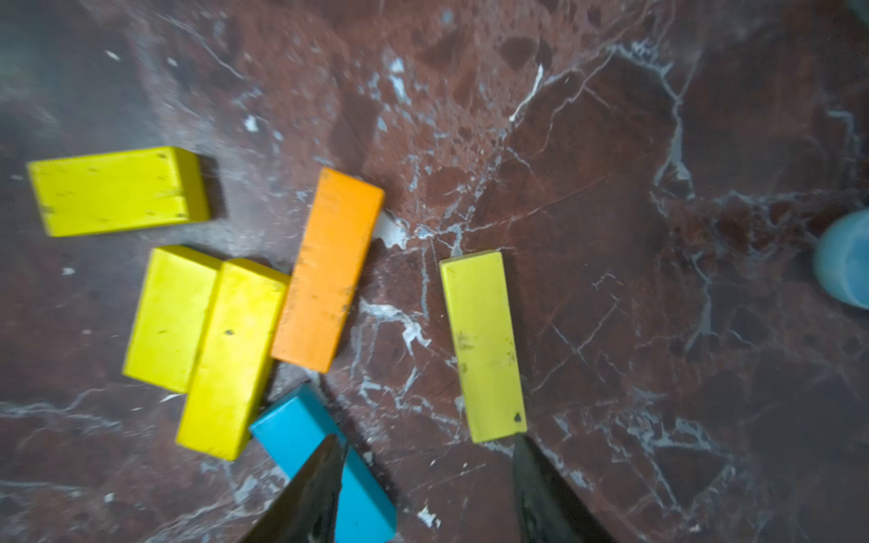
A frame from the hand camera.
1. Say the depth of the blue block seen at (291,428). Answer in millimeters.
152 mm.
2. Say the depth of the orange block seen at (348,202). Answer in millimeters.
139 mm.
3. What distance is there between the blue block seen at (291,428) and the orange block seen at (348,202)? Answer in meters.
0.108 m.
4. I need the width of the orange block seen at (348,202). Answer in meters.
0.029 m.
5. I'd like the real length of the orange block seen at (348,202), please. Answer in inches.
3.4 in.
